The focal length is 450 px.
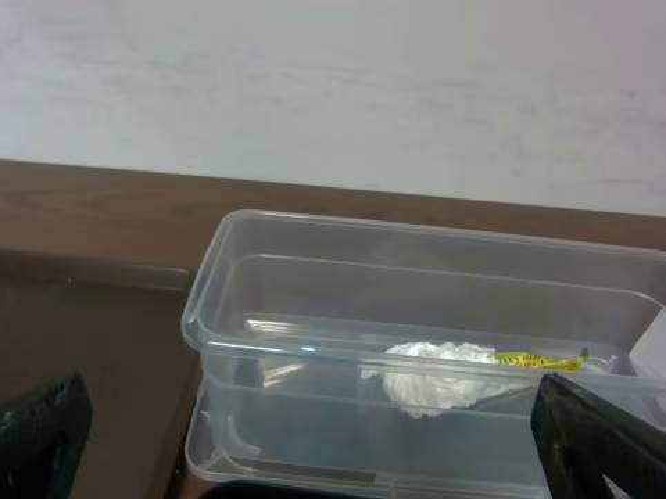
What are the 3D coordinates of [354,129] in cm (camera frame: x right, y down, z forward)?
(2.7, -15.4, 57.9)

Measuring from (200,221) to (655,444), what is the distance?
1.538 feet

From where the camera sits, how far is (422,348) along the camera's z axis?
30.5 centimetres

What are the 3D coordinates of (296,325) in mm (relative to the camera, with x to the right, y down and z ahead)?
(-29, 58, 347)

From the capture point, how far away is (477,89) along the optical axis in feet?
1.83

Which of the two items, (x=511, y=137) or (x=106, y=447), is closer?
(x=106, y=447)

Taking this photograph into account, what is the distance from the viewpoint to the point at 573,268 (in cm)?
32.6

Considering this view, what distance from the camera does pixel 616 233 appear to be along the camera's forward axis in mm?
585

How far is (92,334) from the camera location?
32.1 cm

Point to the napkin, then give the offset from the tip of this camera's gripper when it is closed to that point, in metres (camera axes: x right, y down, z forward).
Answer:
(434, 374), offset (0.051, 0.022, 0.110)

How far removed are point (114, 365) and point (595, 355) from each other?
357 mm

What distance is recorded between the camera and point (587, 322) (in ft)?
1.16

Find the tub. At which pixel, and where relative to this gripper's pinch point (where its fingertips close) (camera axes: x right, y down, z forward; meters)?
[282, 264], offset (-0.031, -0.024, 0.226)

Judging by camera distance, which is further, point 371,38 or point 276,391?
point 371,38

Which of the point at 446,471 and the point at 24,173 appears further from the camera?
the point at 24,173

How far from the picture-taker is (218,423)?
0.804 feet

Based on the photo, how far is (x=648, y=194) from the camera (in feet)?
2.10

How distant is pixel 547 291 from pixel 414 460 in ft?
0.56

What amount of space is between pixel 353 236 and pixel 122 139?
41.2cm
